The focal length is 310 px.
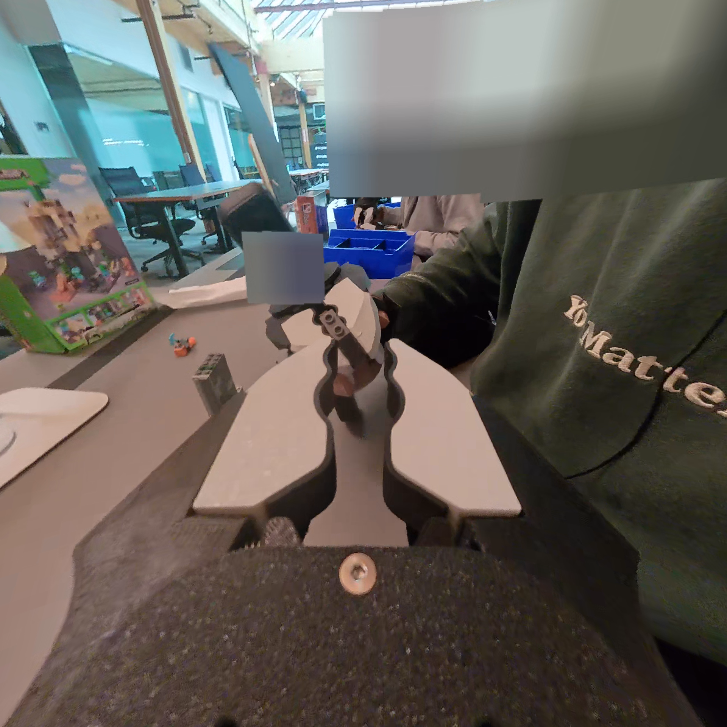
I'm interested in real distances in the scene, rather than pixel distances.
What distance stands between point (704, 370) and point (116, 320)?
0.749 m

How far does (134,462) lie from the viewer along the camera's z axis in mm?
306

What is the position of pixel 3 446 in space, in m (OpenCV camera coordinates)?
(-0.380, 0.087, 0.322)

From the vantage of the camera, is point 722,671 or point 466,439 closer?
point 466,439

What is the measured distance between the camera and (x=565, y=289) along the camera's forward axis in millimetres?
244

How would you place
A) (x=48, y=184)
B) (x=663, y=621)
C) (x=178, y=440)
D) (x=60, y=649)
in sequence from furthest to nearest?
(x=48, y=184), (x=178, y=440), (x=663, y=621), (x=60, y=649)

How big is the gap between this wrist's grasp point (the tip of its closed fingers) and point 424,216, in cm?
101.9

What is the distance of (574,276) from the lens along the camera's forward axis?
9.38 inches

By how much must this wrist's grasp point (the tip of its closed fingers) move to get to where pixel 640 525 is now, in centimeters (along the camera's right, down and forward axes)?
(14.7, 9.4, 1.7)

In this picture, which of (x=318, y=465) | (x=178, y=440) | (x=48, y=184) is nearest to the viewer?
(x=318, y=465)

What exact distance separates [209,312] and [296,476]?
2.103 feet

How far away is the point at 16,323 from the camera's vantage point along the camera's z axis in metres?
0.476

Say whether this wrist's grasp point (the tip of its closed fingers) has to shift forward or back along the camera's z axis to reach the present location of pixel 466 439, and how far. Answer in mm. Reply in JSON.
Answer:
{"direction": "back", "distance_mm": 64}

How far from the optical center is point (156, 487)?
65mm

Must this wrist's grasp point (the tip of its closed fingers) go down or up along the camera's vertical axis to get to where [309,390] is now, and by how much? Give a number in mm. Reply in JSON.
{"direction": "down", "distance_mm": 18}

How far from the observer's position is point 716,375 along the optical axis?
0.471 feet

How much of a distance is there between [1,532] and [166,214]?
138.07 inches

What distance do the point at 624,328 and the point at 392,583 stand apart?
8.35 inches

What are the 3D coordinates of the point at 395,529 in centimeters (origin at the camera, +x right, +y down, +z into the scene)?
(2.5, 13.1, 24.0)

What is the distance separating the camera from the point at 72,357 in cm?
49.0

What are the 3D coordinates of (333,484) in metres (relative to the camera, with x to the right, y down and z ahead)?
(-0.008, 0.031, 0.077)

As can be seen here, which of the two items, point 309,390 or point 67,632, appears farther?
point 309,390

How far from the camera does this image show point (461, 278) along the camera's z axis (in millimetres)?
390

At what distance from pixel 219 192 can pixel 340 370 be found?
12.540ft

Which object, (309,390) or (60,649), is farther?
(309,390)

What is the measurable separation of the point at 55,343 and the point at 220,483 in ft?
2.031

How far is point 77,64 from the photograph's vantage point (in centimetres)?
424.9
